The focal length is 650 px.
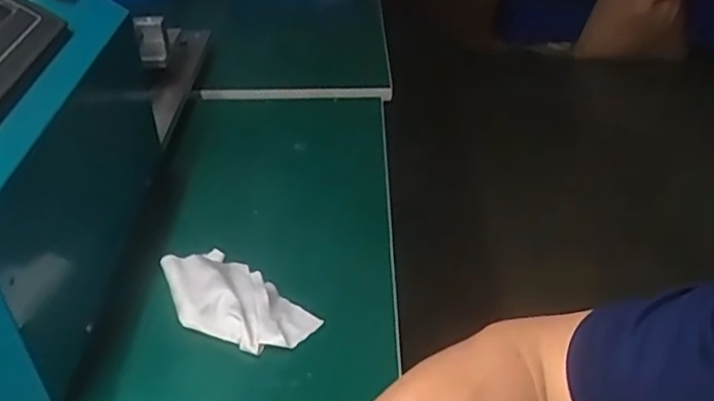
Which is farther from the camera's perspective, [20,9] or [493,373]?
[20,9]

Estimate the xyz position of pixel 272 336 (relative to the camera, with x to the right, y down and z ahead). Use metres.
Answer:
(-0.061, 0.098, 0.468)

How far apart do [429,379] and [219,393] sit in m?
0.157

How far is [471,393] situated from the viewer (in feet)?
1.168

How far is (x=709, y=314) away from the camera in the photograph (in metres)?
0.314

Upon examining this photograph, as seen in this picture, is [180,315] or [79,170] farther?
[79,170]

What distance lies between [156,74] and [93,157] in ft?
0.630

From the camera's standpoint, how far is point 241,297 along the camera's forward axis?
0.492 meters

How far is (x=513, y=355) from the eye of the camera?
0.381m

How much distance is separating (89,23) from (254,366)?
0.936 ft

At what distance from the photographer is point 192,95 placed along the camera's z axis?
0.782 meters

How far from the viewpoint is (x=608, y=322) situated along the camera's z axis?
0.362 m

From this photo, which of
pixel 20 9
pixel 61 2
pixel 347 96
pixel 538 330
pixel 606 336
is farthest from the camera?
pixel 347 96

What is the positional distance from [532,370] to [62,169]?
0.426m

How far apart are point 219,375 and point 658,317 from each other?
0.283 meters

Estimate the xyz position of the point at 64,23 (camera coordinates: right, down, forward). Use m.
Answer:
(-0.214, -0.129, 0.477)

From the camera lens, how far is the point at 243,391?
17.26 inches

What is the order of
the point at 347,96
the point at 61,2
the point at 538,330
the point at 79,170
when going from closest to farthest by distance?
the point at 538,330, the point at 61,2, the point at 79,170, the point at 347,96

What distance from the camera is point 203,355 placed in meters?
0.464

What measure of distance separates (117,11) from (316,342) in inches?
12.43

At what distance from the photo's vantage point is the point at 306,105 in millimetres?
776

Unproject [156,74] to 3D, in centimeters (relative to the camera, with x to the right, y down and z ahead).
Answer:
(-22.7, -14.2, 73.6)

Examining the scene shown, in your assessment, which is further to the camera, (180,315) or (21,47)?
(180,315)
